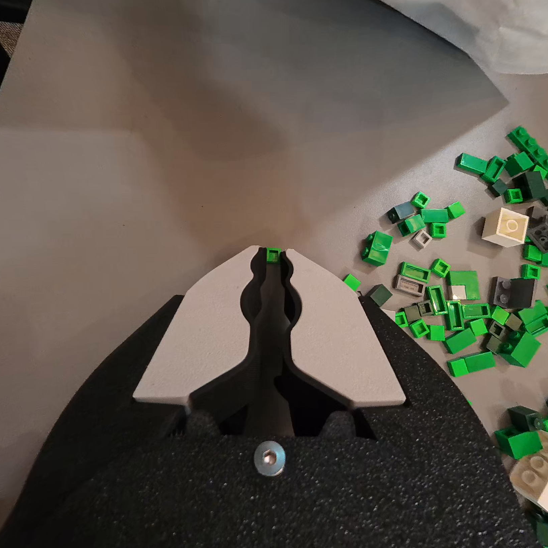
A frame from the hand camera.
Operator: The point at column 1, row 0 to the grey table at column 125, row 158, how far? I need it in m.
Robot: 0.171 metres
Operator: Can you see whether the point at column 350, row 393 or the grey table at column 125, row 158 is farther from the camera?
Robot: the grey table at column 125, row 158
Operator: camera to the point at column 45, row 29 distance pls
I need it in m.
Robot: 0.154 metres
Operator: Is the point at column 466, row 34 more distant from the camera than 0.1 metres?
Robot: yes
